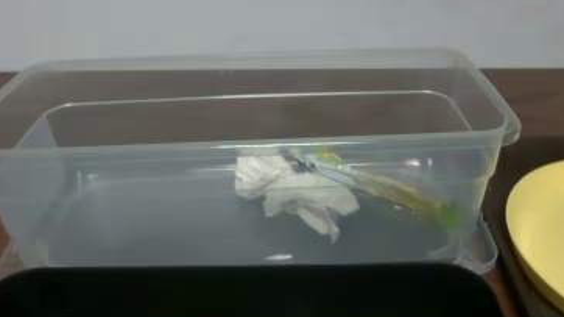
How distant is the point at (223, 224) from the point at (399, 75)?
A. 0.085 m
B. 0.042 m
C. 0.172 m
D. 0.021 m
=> C
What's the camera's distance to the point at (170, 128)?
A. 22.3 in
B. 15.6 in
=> B
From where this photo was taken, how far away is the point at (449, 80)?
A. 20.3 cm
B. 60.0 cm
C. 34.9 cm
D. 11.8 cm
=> C
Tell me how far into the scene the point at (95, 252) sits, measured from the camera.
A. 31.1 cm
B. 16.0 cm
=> A
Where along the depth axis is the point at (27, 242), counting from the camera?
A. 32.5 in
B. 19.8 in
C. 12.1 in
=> C
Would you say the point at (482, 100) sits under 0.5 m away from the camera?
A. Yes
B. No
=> A
